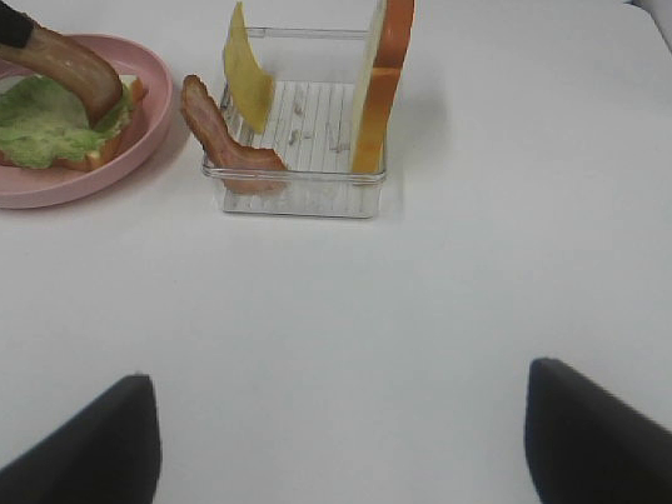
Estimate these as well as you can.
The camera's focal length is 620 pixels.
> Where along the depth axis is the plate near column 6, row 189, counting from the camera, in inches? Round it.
~19 in
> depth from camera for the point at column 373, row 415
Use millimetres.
~372 mm
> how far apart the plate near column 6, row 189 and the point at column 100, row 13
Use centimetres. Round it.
~27 cm
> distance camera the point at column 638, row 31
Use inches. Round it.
~25 in
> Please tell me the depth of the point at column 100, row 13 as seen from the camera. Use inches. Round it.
~26 in
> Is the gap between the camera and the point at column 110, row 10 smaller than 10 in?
No
